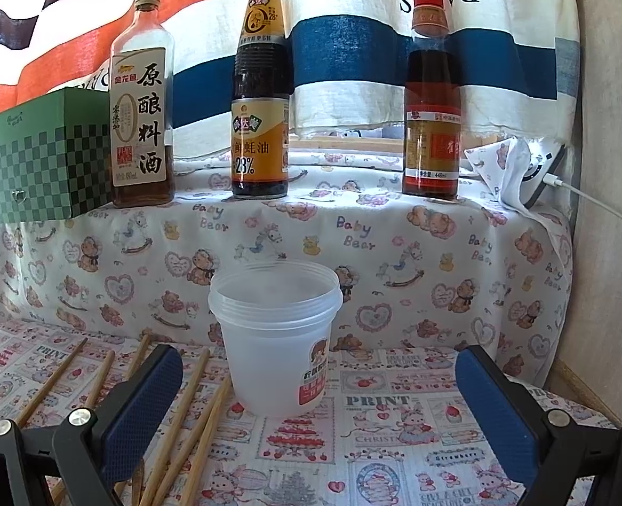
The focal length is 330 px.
<question>What's the camera depth reading for the point at [193, 437] in centimetres?</question>
<answer>20.3</answer>
<question>Which is at a greater distance from the camera, the point at [277, 368] or the point at [103, 373]?</question>
<answer>point at [103, 373]</answer>
<question>Quick one: the point at [86, 51] nearer the lens than the point at [88, 116]?</question>
<answer>No</answer>
<question>Depth of the point at [261, 293] from the viewer in centimetres?</question>
<answer>27.1</answer>
<question>What's the depth of the point at [162, 153] in this frame in centimetres?</question>
<answer>29.3</answer>
<question>how far the point at [277, 368] from the point at [88, 116]
Give it in centimetres.</question>
<answer>31.1</answer>
